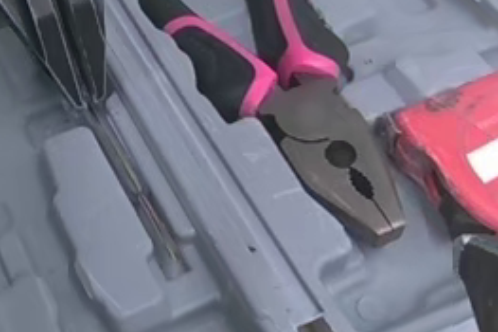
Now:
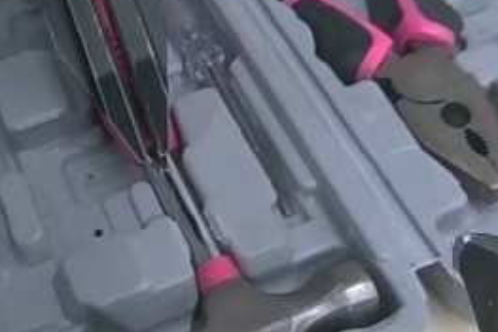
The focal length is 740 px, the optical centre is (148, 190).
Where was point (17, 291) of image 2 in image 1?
out of view
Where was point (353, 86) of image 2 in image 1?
[235, 123]
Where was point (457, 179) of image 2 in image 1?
[341, 223]
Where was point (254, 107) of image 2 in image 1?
[130, 148]
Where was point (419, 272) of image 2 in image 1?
[302, 328]
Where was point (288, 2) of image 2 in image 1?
[169, 31]
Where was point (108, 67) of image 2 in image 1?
moved
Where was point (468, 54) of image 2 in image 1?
[354, 87]
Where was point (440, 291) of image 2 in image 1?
out of view
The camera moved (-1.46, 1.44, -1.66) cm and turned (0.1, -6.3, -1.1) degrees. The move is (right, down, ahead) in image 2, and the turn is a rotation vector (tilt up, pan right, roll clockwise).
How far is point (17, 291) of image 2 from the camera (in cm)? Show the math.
In image 1: out of view, so can't triangulate
Depth ≈ 21.5 cm
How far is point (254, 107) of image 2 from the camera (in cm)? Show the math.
In image 1: (130, 148)
Lens distortion: small
With the camera's turn undone = (130, 148) rotated by (-0.1, 6.3, 1.1) degrees = (212, 150)
Parallax in y = 150 - 107 = 43 px
Pixels from centre = 150 - 190 = -40 px
Depth = (focal length × move down - pixels from centre × move ahead) / parallax = (740 × 1.44 - (-40) × (-1.66)) / 43 = (1065.6 - 66.4) / 43 = 999.2 / 43 = 23.2 cm
